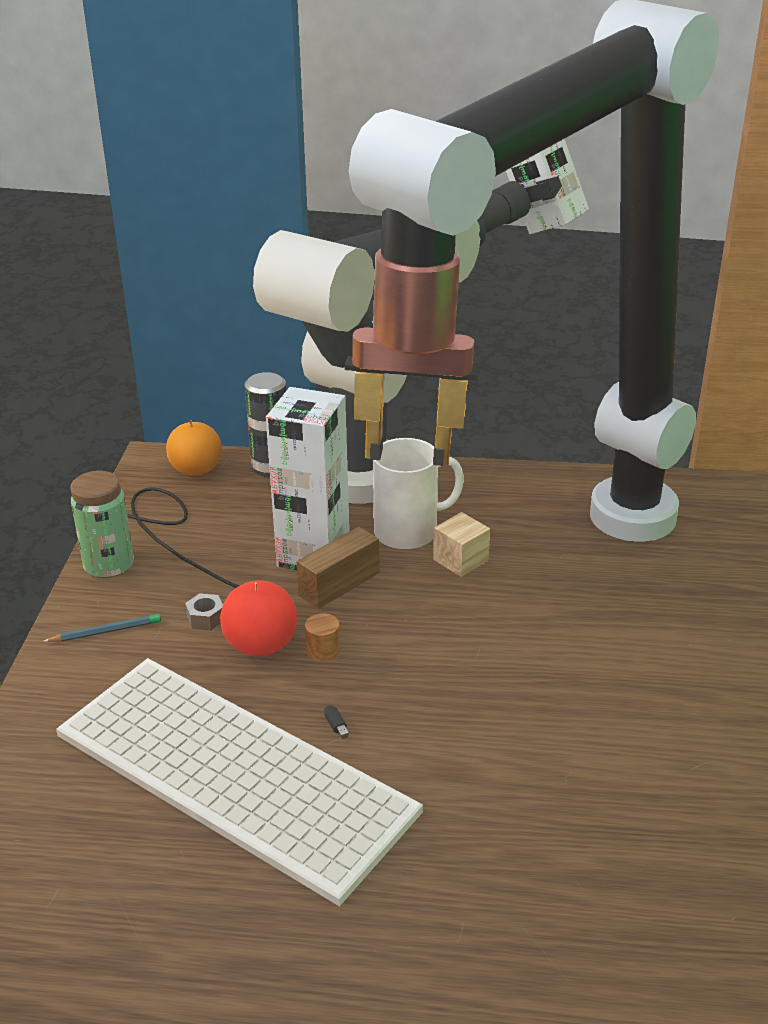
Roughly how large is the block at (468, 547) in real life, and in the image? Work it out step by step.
Real size ≈ 7.9 cm
Edge pixels: (434, 527), (488, 560)
Apparent size = √((488 − 434)² + (560 − 527)²) = 63 px
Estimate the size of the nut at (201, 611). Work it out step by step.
Real size ≈ 3.8 cm
Edge pixels: (186, 610), (220, 613)
Apparent size = √((220 − 186)² + (613 − 610)²) = 34 px
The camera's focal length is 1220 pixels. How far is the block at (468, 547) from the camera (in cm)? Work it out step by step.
Depth = focal length × real size ÷ apparent size = 1220 × 7.9 ÷ 63 = 153.0 cm
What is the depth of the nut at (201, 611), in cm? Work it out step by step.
Depth = focal length × real size ÷ apparent size = 1220 × 3.8 ÷ 34 = 136.4 cm
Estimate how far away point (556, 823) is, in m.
1.133
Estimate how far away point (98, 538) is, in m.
1.406
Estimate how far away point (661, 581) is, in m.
1.431
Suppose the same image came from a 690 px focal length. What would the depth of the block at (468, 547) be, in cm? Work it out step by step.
Depth = focal length × real size ÷ apparent size = 690 × 7.9 ÷ 63 = 86.5 cm
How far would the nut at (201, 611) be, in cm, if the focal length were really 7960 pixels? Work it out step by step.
Depth = focal length × real size ÷ apparent size = 7960 × 3.8 ÷ 34 = 889.6 cm
